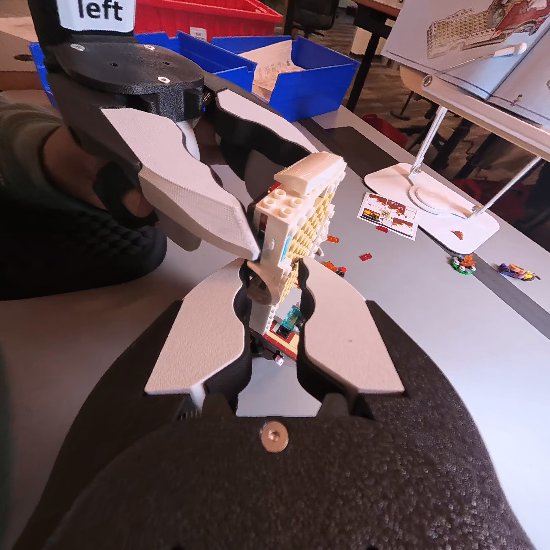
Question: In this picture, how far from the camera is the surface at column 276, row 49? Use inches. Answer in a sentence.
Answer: Looking through the camera, the surface at column 276, row 49 is about 23.5 inches away.

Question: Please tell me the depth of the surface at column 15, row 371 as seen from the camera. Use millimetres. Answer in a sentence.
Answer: The surface at column 15, row 371 lies at roughly 196 millimetres from the camera.

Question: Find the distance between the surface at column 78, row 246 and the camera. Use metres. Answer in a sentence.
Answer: Relative to the camera, the surface at column 78, row 246 sits at a depth of 0.252 metres.

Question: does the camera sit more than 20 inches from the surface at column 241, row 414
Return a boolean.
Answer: False

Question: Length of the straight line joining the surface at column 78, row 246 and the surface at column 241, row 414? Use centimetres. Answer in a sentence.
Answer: The distance of the surface at column 78, row 246 from the surface at column 241, row 414 is about 24.6 centimetres.

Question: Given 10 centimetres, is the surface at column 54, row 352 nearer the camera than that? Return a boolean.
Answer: False

